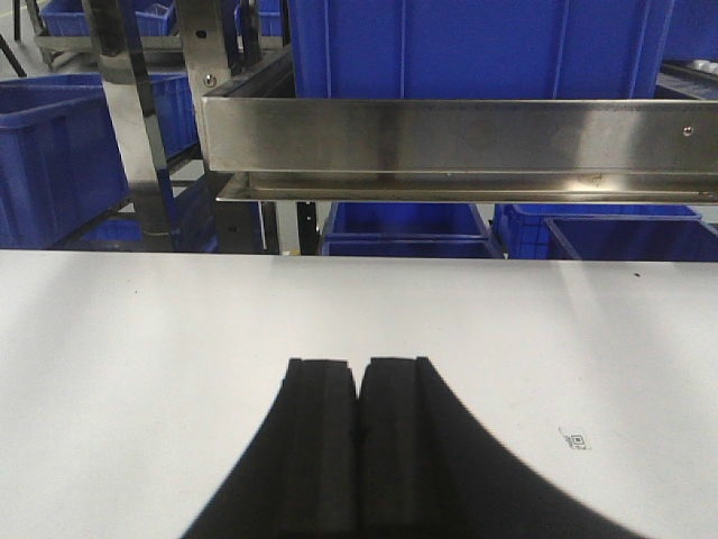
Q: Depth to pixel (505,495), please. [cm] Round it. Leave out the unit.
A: 7
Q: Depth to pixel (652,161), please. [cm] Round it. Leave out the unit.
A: 52
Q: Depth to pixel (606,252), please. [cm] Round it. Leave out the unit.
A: 126
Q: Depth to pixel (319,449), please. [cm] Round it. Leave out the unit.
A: 8
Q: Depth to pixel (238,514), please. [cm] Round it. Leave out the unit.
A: 7
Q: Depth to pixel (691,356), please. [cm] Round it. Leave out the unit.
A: 48
